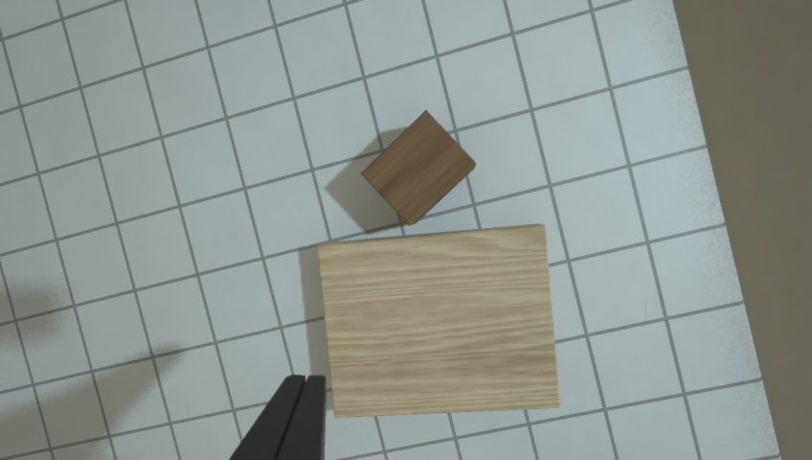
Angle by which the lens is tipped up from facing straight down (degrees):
7
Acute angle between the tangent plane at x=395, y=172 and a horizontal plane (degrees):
0
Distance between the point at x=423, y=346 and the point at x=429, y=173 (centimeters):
9.0
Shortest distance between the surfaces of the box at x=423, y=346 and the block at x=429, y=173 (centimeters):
0.6
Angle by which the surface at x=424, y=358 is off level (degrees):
0
